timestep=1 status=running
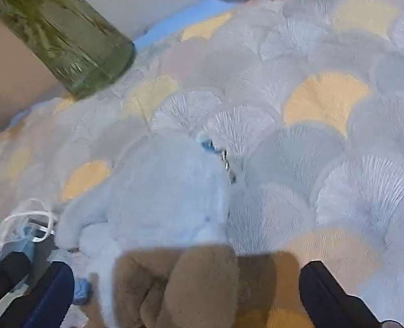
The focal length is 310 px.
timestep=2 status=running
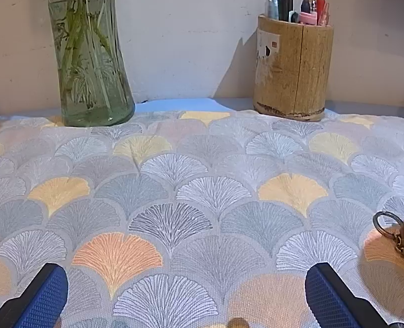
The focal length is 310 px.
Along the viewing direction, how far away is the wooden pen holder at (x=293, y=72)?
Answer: 31.8 cm
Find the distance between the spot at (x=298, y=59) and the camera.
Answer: 30.9 cm
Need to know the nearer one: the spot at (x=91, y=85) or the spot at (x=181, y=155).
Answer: the spot at (x=181, y=155)
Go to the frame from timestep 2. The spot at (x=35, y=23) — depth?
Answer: 34.7 cm
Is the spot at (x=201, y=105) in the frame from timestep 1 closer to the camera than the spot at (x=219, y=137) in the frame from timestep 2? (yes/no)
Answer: yes
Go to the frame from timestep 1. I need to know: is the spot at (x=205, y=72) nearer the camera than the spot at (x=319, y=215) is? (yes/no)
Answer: no
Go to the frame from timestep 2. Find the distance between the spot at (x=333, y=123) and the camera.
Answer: 33.5 cm
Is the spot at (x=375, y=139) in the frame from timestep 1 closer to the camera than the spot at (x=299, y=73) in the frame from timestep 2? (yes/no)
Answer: yes
